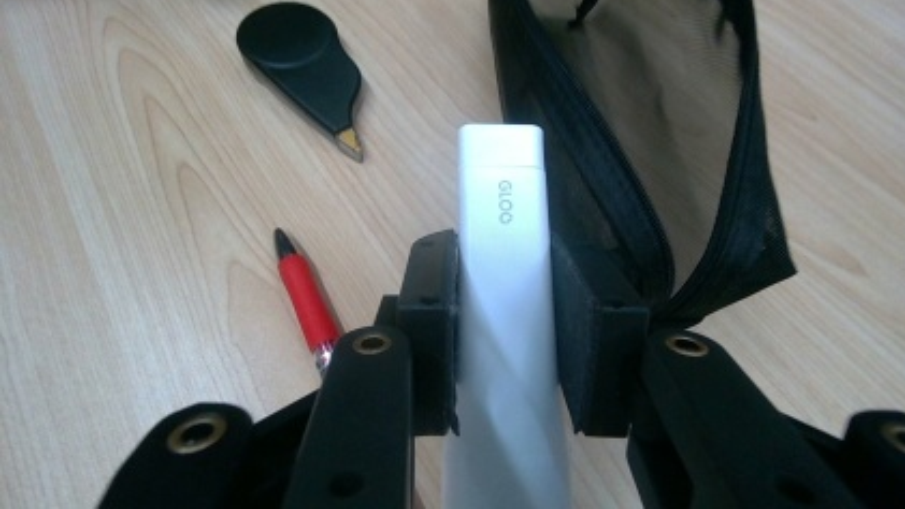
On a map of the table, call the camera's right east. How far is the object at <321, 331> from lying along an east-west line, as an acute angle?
Around 61 degrees.
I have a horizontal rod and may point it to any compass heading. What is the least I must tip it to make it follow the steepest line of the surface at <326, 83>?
Around 3 degrees.
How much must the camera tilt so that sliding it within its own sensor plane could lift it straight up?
Around 62 degrees.
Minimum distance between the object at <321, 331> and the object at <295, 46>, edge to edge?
Around 0.047m.
